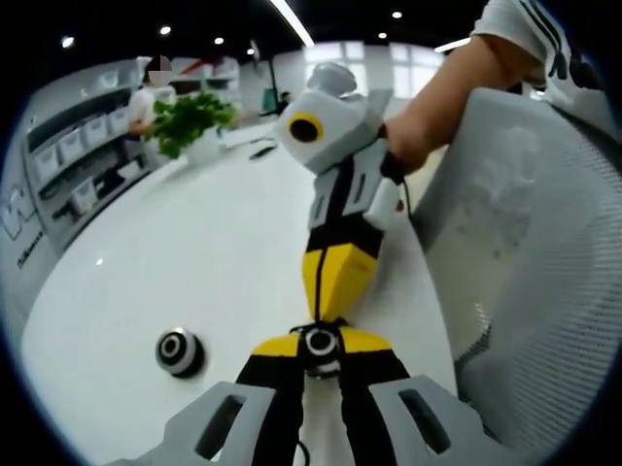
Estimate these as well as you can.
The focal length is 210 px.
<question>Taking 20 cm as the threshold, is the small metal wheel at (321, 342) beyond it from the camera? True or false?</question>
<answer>false</answer>
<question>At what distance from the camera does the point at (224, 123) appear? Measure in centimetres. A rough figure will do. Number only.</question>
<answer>62</answer>
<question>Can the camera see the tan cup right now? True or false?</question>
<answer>false</answer>
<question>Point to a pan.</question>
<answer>no pan visible</answer>
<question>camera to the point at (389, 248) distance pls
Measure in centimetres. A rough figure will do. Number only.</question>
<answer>20</answer>
